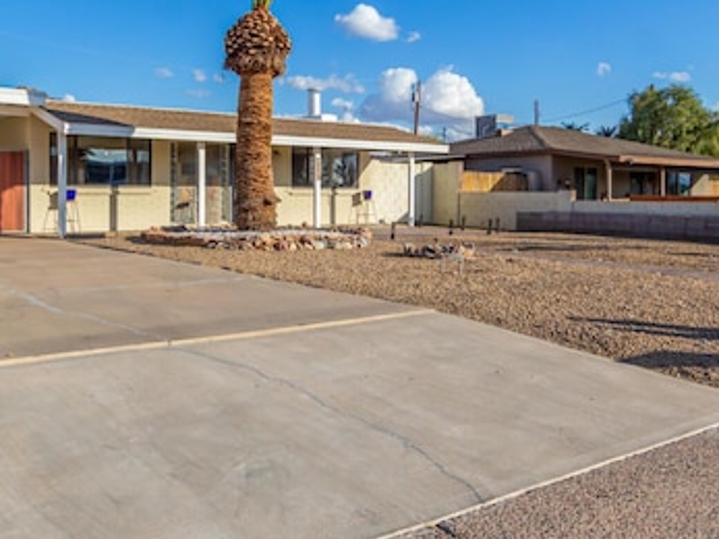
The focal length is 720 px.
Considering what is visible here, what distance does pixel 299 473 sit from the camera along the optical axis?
3.87 meters

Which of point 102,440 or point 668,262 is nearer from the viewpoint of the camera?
point 102,440

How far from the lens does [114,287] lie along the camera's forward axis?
372 inches

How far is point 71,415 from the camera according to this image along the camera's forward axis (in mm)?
4451

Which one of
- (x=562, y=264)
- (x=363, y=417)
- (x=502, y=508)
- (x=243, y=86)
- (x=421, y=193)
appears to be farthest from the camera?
(x=421, y=193)

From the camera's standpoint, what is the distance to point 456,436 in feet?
14.9

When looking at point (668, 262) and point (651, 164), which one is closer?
point (668, 262)

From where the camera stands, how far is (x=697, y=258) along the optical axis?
14920mm

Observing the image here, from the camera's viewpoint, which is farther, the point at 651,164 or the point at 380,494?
the point at 651,164

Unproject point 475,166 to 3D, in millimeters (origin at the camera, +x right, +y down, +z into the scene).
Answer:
(4773, -4314, 30126)

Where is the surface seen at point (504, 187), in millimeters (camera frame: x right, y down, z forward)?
(5429, -3145, 27553)

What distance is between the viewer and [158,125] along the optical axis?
19.2 meters

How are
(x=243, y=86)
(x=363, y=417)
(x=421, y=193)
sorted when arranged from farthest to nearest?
(x=421, y=193) > (x=243, y=86) > (x=363, y=417)

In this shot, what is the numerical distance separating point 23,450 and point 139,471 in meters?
0.71

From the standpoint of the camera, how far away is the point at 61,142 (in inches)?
647

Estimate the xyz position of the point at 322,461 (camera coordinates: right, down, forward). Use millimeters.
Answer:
(-215, 1041, 4051)

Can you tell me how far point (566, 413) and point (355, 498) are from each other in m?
2.04

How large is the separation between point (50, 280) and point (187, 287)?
6.77 ft

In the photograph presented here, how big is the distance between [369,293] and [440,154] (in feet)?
53.3

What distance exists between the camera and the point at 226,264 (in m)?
12.3

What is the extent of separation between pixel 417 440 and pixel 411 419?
349mm

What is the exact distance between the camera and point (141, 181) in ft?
64.7

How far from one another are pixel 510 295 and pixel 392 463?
5619mm
